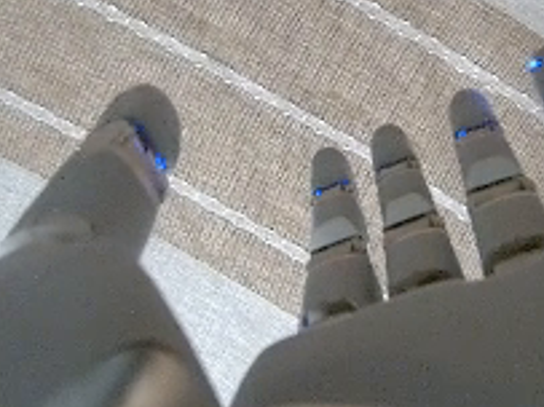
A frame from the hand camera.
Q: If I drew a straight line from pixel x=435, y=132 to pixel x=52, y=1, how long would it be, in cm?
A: 36.7 cm
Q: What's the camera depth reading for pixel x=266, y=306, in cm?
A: 58.8 cm
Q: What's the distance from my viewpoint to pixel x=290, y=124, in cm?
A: 54.4 cm
